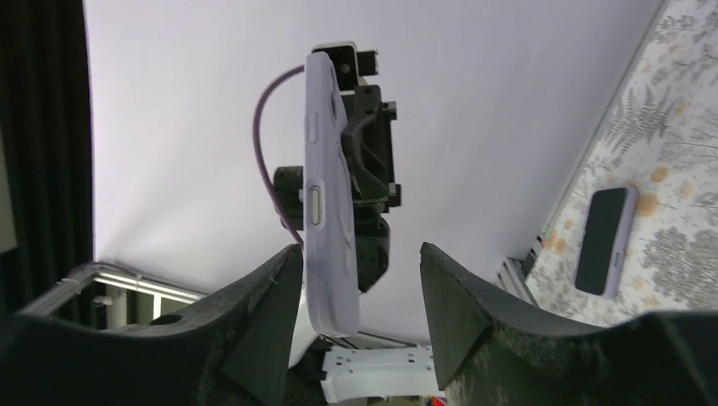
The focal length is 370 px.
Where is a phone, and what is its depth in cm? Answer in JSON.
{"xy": [611, 211], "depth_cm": 48.4}
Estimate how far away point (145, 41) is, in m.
0.666
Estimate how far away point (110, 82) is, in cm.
70.3
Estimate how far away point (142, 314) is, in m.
2.955
